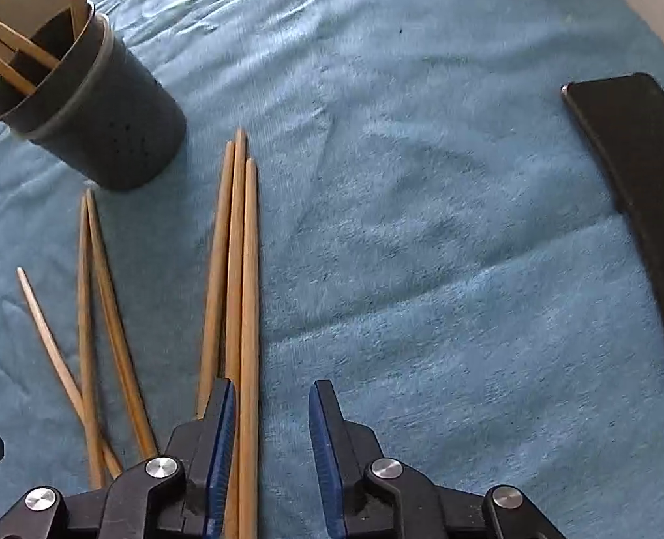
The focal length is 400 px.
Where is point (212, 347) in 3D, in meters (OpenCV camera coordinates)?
(-0.053, 0.035, 0.172)

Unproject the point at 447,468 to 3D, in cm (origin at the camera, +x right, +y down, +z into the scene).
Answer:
(4.8, 7.6, 13.9)

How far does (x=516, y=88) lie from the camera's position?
182mm

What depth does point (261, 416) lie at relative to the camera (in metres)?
0.163

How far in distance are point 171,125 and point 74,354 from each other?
0.151 meters

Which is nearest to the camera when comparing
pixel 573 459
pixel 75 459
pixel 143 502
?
pixel 143 502

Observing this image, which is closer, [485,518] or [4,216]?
[485,518]

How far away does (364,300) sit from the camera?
169 millimetres

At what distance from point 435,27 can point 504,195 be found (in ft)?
0.394

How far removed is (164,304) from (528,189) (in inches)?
7.33

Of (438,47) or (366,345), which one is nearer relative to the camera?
(366,345)

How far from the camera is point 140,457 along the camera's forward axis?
0.552 ft

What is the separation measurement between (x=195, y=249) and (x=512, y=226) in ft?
0.504

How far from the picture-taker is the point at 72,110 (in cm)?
15.1

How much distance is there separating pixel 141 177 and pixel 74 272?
0.252 feet

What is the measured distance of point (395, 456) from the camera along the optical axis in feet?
0.475

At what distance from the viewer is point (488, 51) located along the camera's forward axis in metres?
0.192

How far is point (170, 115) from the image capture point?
21.4 cm

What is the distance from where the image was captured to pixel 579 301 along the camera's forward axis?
145 mm

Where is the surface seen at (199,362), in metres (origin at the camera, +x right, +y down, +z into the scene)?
(-0.062, 0.044, 0.178)

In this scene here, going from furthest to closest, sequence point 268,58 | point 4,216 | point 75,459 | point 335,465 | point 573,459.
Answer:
point 4,216, point 268,58, point 75,459, point 573,459, point 335,465

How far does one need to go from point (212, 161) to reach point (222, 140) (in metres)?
0.015

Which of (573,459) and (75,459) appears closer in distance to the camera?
(573,459)
